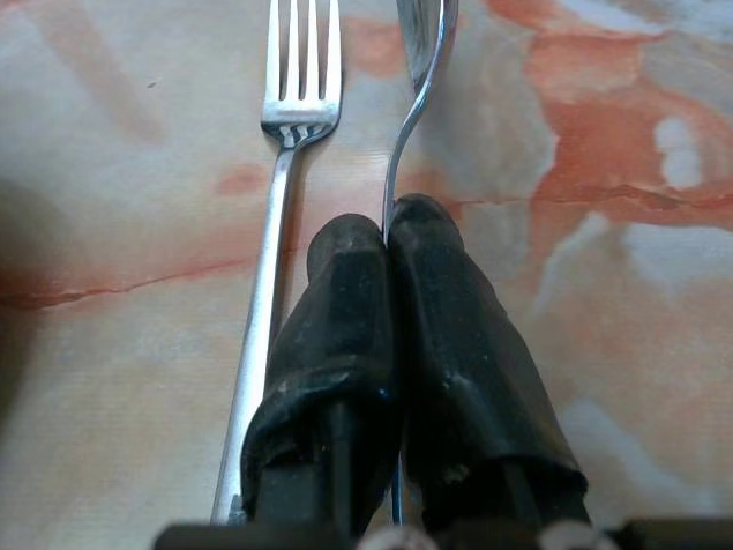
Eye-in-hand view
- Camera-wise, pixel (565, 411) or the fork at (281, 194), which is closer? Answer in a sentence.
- That's pixel (565, 411).
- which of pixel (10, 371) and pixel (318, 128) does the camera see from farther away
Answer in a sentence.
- Pixel (318, 128), it's more distant.
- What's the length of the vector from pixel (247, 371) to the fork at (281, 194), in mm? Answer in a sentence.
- I get 48 mm.
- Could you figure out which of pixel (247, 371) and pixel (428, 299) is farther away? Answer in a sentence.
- Pixel (247, 371) is the farther one.
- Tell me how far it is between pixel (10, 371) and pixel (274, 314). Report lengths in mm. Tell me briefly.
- 65 mm
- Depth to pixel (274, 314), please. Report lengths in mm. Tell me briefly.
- Roughly 108 mm from the viewpoint.
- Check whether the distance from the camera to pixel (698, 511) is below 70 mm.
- No.
